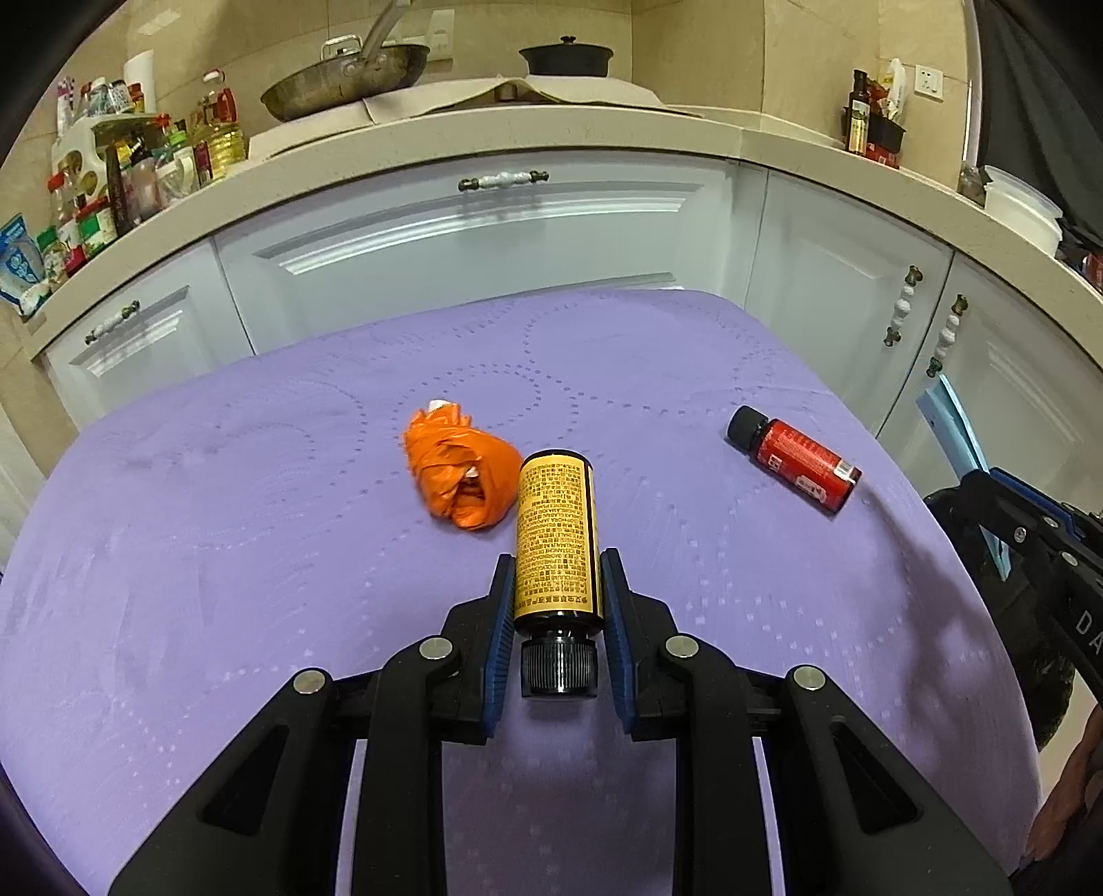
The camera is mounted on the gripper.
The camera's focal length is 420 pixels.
(1) Of the two, the purple cloth and the yellow-labelled bottle @ 555,536, which one is farther back?
Solution: The purple cloth
(2) Which is further off, the crumpled orange bag or the beige counter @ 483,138?
Solution: The beige counter
(3) Can you estimate how far the crumpled orange bag @ 460,471 is from the yellow-labelled bottle @ 555,536 (centimetres)? A rough figure will do.
Solution: 6 centimetres
